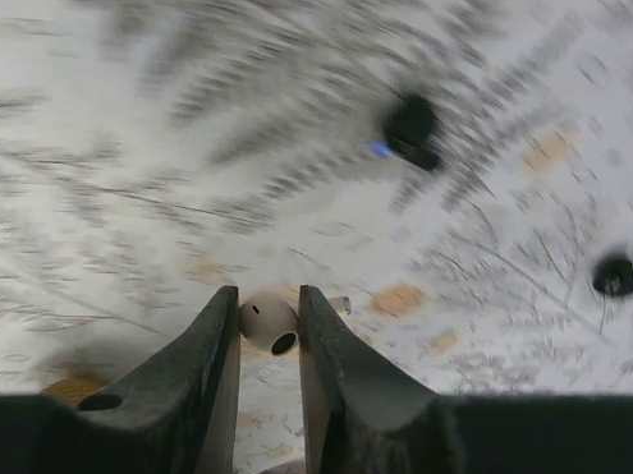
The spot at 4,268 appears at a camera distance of 7 inches.
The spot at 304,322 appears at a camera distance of 5 inches.
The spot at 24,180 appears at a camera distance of 6 inches.
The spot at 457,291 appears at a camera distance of 9 inches.
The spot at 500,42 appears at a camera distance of 6 inches.
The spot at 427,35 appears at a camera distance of 6 inches.
